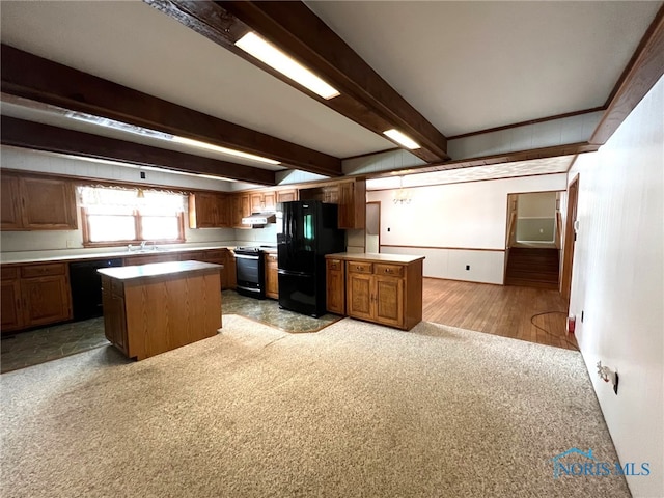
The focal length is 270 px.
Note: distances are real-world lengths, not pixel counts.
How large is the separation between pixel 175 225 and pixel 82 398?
4.04 m

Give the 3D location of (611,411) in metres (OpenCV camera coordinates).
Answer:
(1.81, 1.05, 1.76)

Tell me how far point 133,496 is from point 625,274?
121 inches

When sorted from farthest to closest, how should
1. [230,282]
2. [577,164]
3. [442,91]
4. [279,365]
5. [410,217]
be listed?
1. [410,217]
2. [230,282]
3. [577,164]
4. [279,365]
5. [442,91]

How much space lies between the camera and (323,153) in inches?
153

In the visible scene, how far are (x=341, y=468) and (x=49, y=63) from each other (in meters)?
3.02

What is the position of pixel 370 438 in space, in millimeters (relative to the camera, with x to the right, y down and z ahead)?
(250, 1217, 1742)

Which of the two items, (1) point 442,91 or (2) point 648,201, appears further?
(1) point 442,91

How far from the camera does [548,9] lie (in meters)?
1.29

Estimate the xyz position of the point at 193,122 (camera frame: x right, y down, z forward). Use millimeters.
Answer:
(-1248, -1136, 2441)

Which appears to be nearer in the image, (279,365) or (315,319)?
(279,365)

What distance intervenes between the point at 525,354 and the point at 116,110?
13.9ft

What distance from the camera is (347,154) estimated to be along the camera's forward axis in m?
3.95

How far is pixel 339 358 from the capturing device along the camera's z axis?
277cm

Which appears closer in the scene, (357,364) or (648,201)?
(648,201)

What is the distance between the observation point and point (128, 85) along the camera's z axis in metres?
2.01

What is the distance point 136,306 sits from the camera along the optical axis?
9.03ft

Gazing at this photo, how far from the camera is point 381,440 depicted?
173cm

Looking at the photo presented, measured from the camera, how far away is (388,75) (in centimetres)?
187

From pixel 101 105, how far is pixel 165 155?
1731 millimetres

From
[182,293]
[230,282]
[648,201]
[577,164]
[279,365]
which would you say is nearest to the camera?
[648,201]

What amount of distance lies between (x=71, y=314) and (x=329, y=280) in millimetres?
3730

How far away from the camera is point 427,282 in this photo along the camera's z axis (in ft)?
21.0
